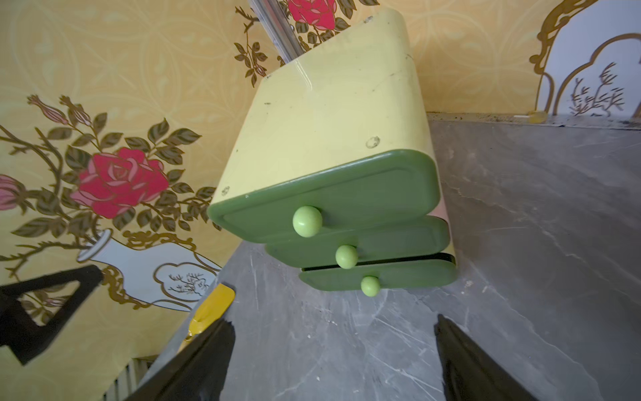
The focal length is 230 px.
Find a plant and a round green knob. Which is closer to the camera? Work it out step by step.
Plant: pixel (119, 185), depth ≈ 41.1 cm
Round green knob: pixel (308, 219), depth ≈ 17.5 cm
Depths: 17.5 < 41.1
Closer to the camera: round green knob
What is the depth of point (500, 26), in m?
0.306
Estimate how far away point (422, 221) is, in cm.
18.9
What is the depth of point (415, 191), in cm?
15.4
